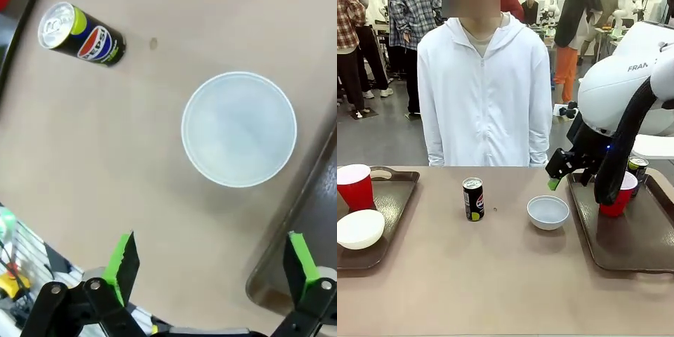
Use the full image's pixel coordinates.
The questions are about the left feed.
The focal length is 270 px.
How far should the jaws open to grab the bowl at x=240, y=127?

It's about 11.2 cm across.

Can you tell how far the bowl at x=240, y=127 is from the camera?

Depth: 29.9 cm.

